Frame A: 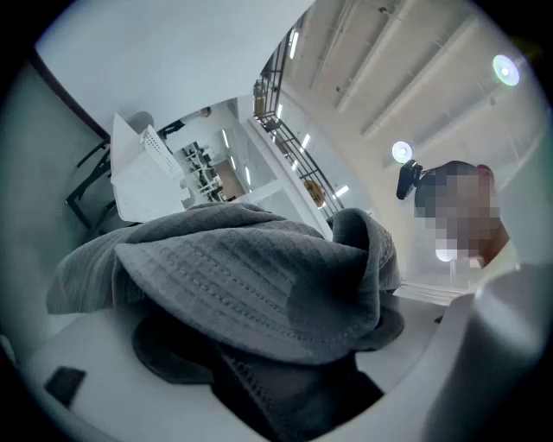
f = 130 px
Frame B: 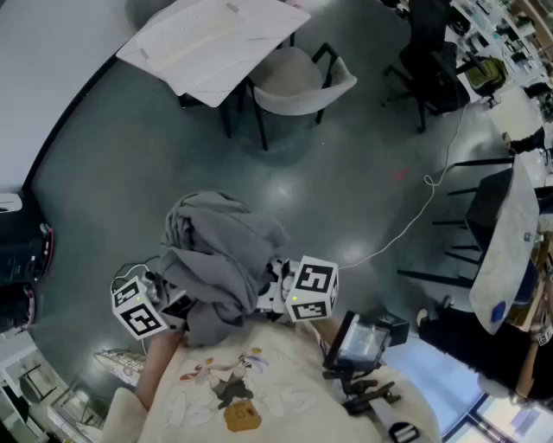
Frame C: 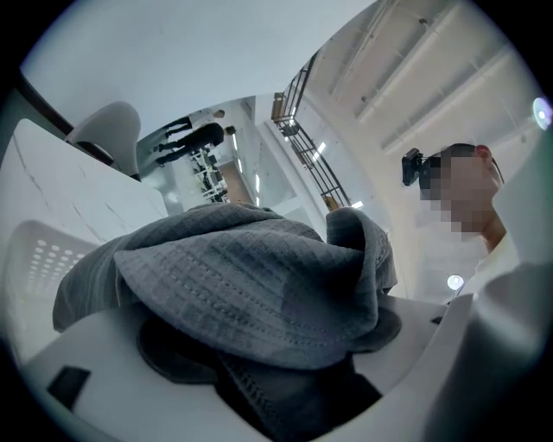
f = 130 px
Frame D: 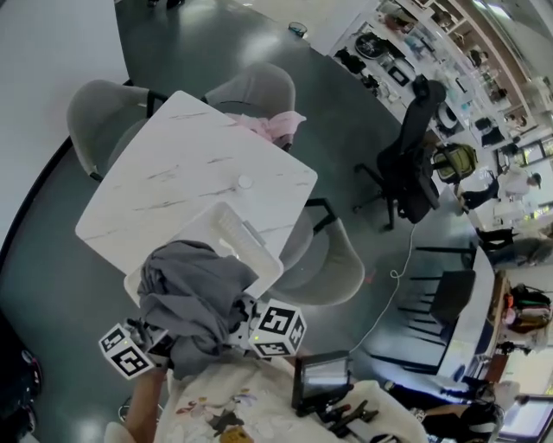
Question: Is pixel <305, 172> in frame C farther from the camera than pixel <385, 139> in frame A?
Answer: no

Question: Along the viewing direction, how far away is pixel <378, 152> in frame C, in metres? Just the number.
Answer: 3.72

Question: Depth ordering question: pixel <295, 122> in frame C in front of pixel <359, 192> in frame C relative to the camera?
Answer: yes

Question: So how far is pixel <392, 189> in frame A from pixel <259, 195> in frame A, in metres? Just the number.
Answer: 4.89

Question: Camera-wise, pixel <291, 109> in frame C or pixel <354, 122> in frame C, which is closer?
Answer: pixel <291, 109> in frame C

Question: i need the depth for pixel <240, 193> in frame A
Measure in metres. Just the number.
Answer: 7.15

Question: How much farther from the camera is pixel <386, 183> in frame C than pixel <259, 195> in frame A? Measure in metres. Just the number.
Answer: 0.59

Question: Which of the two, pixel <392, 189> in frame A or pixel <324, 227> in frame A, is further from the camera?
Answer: pixel <392, 189> in frame A

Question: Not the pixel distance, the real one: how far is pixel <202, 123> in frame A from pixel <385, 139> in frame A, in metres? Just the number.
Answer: 6.80

